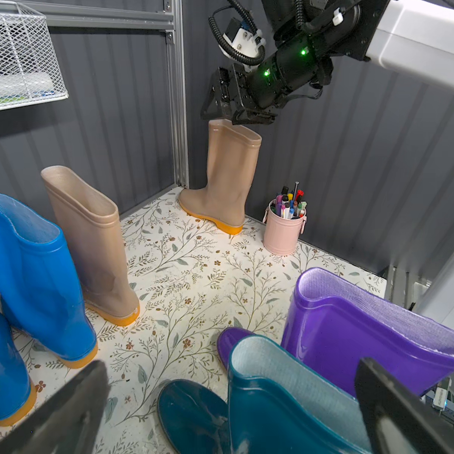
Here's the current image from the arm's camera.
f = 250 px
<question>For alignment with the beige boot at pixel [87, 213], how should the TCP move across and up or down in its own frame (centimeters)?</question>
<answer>To center the beige boot at pixel [87, 213] on the tool axis, the gripper moves 18.9 cm to the left and 5.1 cm down.</answer>
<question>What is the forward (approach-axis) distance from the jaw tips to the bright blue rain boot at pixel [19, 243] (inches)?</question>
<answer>Depth-wise, along the approach, the bright blue rain boot at pixel [19, 243] lies in front of the fingers by 7.5 in.</answer>
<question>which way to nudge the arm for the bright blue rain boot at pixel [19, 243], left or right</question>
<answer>The bright blue rain boot at pixel [19, 243] lies to the gripper's left.</answer>
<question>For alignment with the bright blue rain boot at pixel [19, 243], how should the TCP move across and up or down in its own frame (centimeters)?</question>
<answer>Aligning the claw with the bright blue rain boot at pixel [19, 243] in the tool frame takes 24.2 cm to the left and 6.1 cm down.</answer>
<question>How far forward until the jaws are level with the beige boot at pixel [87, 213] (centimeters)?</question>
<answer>The axial distance from the jaws to the beige boot at pixel [87, 213] is 24.7 cm.</answer>
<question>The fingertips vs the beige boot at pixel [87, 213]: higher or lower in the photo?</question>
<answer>The fingertips are lower in the photo.</answer>
